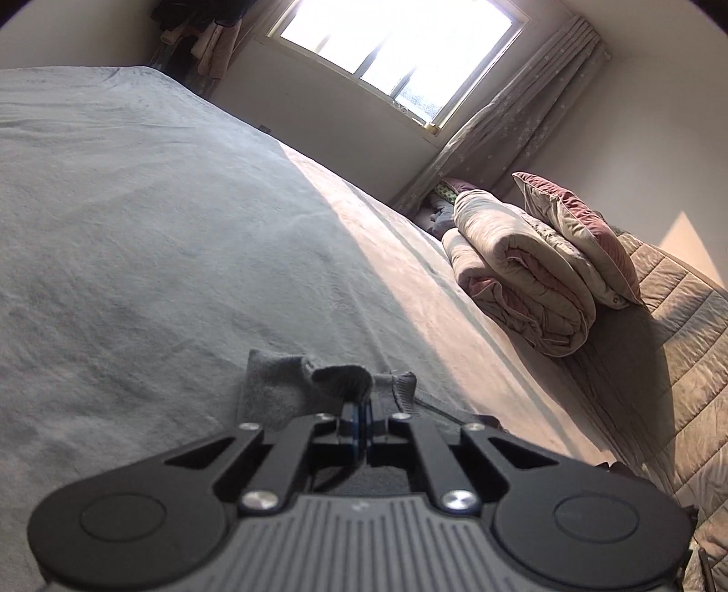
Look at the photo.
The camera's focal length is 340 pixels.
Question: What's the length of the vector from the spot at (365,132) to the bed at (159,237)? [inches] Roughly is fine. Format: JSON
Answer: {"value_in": 82}

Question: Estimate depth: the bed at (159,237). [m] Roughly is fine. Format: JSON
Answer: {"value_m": 0.28}

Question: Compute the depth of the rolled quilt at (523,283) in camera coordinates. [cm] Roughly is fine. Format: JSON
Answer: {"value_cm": 88}

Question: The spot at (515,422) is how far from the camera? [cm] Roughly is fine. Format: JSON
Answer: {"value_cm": 46}

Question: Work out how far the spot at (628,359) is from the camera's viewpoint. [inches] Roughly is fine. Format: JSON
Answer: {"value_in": 33}

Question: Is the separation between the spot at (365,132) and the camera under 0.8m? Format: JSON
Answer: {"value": false}

